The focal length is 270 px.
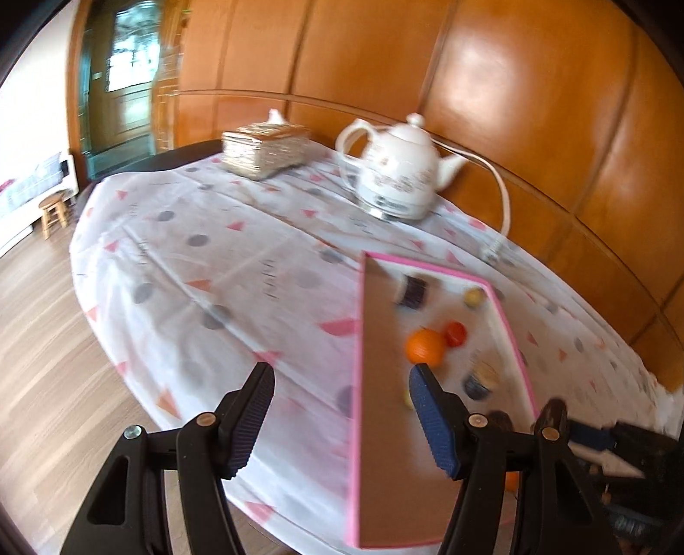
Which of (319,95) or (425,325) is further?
(319,95)

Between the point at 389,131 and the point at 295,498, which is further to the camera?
the point at 389,131

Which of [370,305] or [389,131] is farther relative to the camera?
[389,131]

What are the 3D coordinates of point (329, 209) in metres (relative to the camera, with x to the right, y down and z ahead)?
(-0.021, -0.117, 0.448)

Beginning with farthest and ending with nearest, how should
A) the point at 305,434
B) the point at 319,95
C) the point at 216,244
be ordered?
the point at 319,95 > the point at 216,244 > the point at 305,434

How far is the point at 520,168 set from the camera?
1.378 feet

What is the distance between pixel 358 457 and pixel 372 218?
1.261ft

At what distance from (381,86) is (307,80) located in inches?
8.57

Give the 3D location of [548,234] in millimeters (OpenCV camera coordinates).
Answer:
(443, -102, 442)

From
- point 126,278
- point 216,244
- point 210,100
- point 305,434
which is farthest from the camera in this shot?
point 210,100

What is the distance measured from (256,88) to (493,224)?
2.564 feet

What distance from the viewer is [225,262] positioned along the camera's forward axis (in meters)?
0.300

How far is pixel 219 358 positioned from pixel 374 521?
0.183m

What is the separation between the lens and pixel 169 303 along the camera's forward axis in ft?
0.768

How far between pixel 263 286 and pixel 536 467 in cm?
28.1

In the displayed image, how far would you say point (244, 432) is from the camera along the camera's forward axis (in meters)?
0.070

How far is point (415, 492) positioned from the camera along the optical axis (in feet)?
0.484

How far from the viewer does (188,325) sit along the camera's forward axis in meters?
0.222

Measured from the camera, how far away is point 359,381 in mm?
186

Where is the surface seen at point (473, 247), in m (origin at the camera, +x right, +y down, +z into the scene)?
(0.253, -0.061, 0.469)

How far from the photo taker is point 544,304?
0.370 metres

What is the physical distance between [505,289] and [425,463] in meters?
0.321

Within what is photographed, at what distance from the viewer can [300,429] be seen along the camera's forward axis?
176 mm
